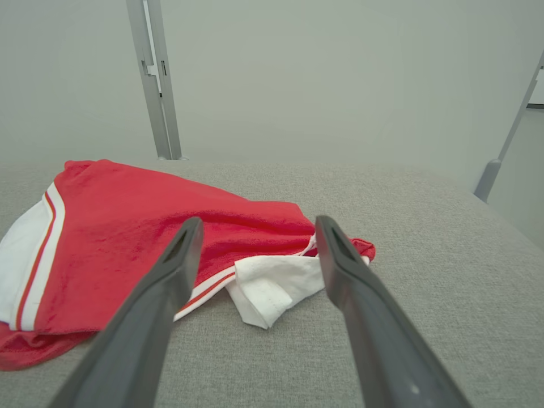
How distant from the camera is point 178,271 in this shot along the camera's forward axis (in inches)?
3.19

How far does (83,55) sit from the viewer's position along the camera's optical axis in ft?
2.22

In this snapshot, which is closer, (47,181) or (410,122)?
(47,181)

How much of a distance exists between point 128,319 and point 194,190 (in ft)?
0.73

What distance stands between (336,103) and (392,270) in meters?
0.61

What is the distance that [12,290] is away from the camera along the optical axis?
190 millimetres

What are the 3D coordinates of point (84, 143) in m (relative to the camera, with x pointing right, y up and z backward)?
(-0.569, 0.183, -0.794)

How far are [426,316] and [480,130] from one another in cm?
83.0

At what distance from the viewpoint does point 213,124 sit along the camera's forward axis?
0.79m

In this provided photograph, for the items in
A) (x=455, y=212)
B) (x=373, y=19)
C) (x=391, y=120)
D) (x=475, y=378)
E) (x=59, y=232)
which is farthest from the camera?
(x=391, y=120)

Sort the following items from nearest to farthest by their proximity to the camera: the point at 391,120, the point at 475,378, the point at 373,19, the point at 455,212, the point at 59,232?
the point at 475,378 < the point at 59,232 < the point at 455,212 < the point at 373,19 < the point at 391,120

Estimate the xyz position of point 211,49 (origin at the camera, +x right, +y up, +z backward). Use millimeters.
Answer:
(-154, 393, -691)

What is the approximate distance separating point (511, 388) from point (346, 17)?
747mm

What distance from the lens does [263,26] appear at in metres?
0.67

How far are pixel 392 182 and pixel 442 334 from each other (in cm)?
25.5

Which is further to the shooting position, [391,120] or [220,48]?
[391,120]

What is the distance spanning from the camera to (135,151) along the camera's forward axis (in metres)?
0.82

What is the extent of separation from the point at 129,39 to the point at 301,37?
43.2cm

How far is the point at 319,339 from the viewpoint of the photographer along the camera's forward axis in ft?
0.69

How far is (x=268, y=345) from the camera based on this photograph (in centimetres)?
20.4

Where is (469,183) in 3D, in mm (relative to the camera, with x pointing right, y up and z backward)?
(624, 64, -930)

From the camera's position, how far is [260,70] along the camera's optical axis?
0.72 metres

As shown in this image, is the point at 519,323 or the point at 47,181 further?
the point at 47,181
